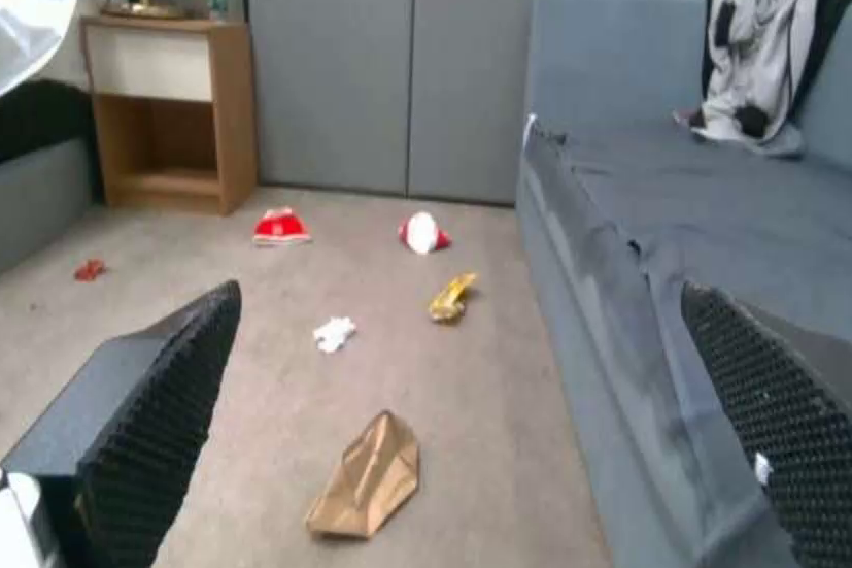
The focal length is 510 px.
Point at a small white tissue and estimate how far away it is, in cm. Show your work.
Pixel: (331, 336)
Edges: (318, 346), (352, 321)
Apparent size = √((352 - 318)² + (346 - 321)²) = 42 px
True size ≈ 8.8 cm
Distance = focal length × true size / apparent size = 510 × 8.8 / 42 = 106.9 cm
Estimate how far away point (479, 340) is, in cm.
108.8
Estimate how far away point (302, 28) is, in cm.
172.0
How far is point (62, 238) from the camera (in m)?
1.371
